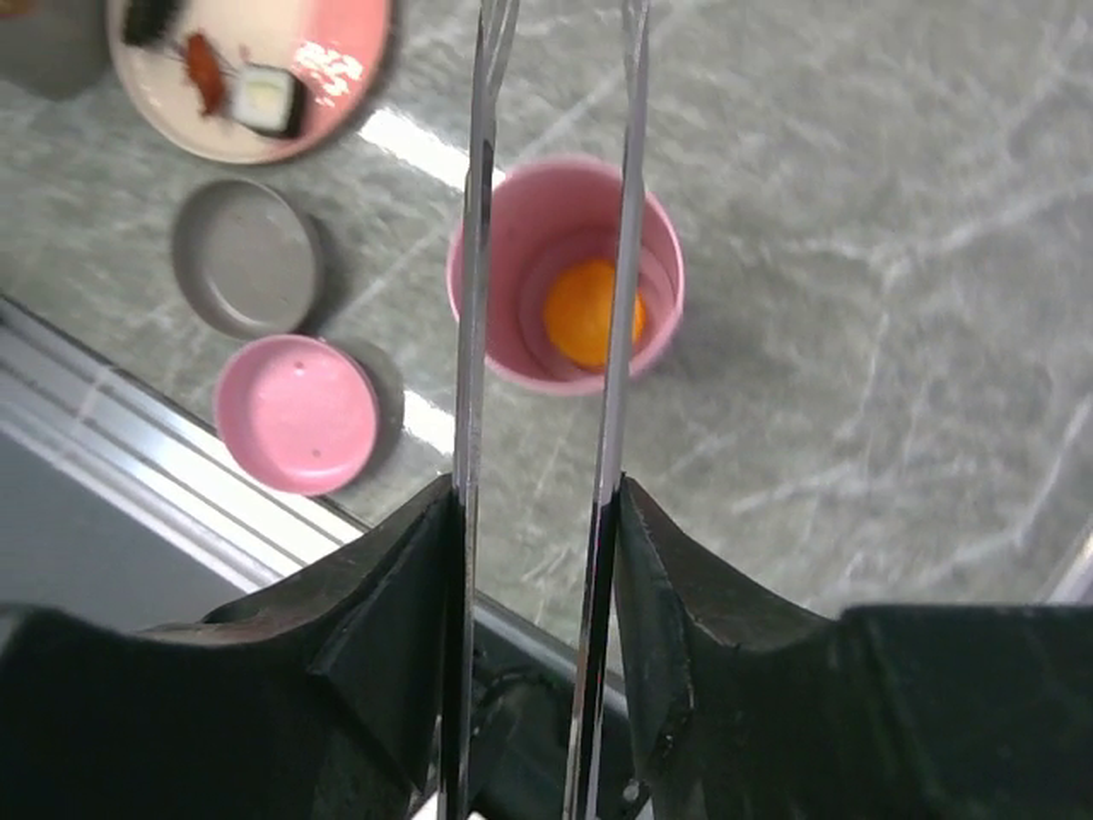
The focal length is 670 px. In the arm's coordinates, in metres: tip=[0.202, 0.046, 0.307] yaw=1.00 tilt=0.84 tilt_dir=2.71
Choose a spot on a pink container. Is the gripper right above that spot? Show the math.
Pink container: at (555, 205)
Where the gripper would land: (626, 414)
Offset right in the picture ≈ -0.028 m
Offset up in the picture ≈ 0.109 m
Picture right, in the arm's axes = (cos(yaw), sin(yaw)) = (cos(1.00), sin(1.00)) = (0.540, 0.841)
Picture up, in the arm's axes = (-sin(yaw), cos(yaw)) = (-0.841, 0.540)
Move = offset right × picture right + offset up × picture up = -0.028 × (0.540, 0.841) + 0.109 × (-0.841, 0.540) = (-0.107, 0.035) m
New position = tip + move = (0.202, 0.046) + (-0.107, 0.035) = (0.095, 0.081) m
Length of the move = √((-0.107)² + 0.035²) = 0.113 m
Lined up (within 0.02 m)? 0.113 ≥ 0.02, so no
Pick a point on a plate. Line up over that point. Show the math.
Plate: at (328, 41)
Where the gripper would land: (626, 414)
Offset right in the picture ≈ -0.205 m
Offset up in the picture ≈ 0.257 m
Picture right, in the arm's axes = (cos(yaw), sin(yaw)) = (cos(1.00), sin(1.00)) = (0.540, 0.841)
Picture up, in the arm's axes = (-sin(yaw), cos(yaw)) = (-0.841, 0.540)
Move = offset right × picture right + offset up × picture up = -0.205 × (0.540, 0.841) + 0.257 × (-0.841, 0.540) = (-0.327, -0.034) m
New position = tip + move = (0.202, 0.046) + (-0.327, -0.034) = (-0.125, 0.012) m
Length of the move = √((-0.327)² + (-0.034)²) = 0.329 m
Lined up already (within 0.02 m)? 0.329 ≥ 0.02, so no
